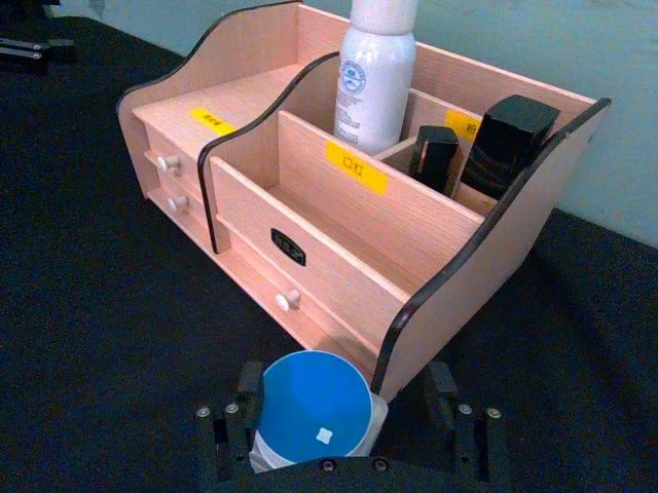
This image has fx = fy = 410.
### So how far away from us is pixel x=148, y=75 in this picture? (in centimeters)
I'd estimate 57.8 cm.

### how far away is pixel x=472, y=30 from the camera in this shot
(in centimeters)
35.9 cm, roughly.

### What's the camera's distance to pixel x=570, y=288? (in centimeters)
Around 30.9 cm.

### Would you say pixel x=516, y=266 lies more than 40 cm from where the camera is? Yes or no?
no

